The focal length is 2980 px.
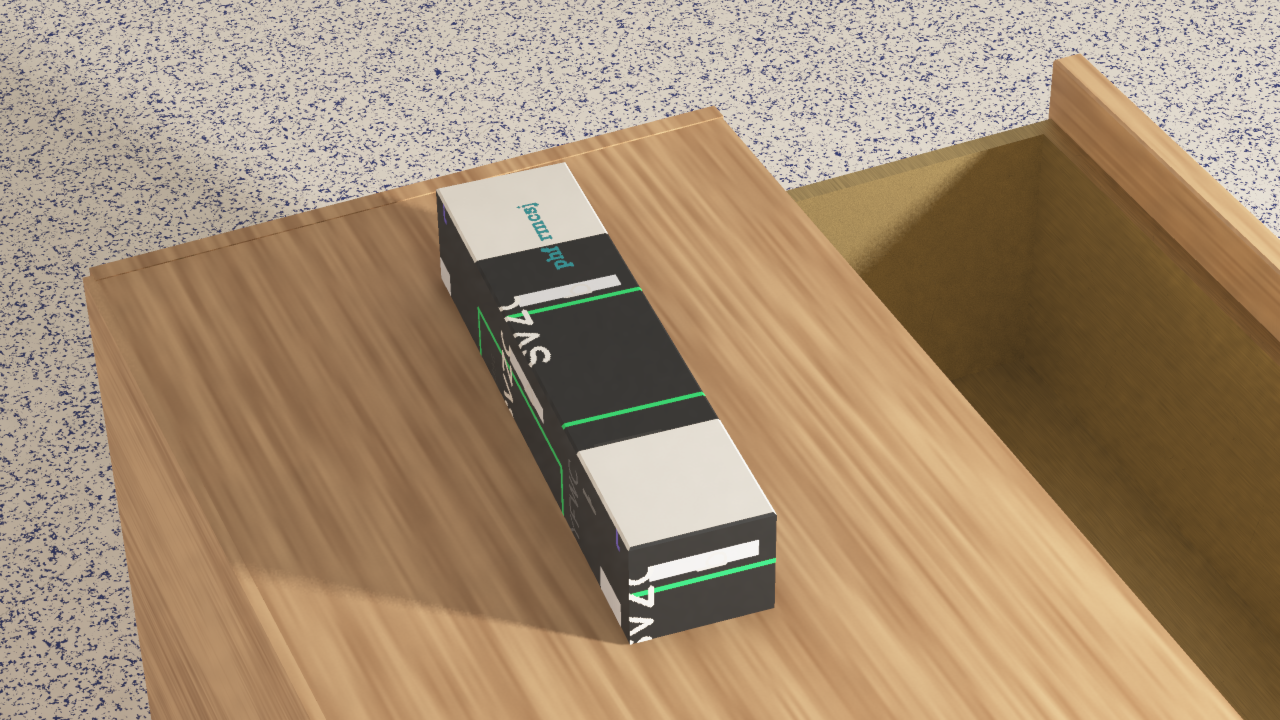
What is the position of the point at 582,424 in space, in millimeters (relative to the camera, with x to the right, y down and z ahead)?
(-17, 19, 886)

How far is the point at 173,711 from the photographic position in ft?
3.55

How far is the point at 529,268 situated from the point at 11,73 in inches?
31.60

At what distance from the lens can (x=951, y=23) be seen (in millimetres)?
1704

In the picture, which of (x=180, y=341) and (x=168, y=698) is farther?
(x=168, y=698)

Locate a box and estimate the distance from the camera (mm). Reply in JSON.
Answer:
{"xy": [606, 405], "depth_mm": 892}

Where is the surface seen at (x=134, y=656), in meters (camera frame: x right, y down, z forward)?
(-0.221, 0.129, 1.300)

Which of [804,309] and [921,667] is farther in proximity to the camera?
[804,309]

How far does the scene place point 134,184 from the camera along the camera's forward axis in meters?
1.58

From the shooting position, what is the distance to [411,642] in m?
0.87

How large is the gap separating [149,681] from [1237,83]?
0.79 meters

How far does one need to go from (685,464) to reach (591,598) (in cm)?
5.0

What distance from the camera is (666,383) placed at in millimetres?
900

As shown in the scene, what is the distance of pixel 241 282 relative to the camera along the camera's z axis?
100.7cm

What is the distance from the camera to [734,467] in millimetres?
869

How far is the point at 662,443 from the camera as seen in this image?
0.88m

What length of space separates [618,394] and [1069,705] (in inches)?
6.45

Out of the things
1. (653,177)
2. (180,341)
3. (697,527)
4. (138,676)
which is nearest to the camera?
(697,527)
